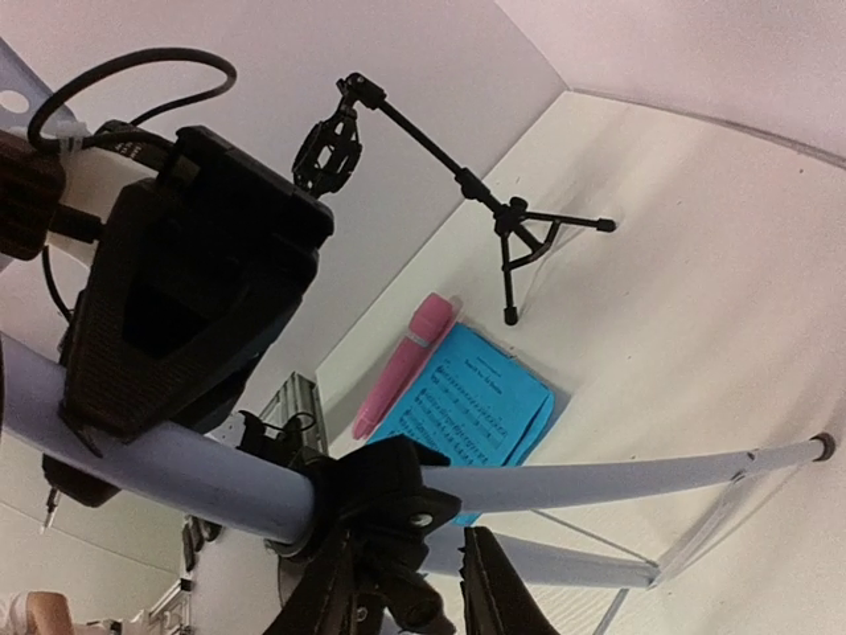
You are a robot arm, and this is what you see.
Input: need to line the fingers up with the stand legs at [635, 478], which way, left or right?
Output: Should be right.
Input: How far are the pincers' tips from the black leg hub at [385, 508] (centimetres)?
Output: 1.1 cm, roughly.
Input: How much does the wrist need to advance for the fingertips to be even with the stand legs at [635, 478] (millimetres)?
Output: I'd say 34 mm.
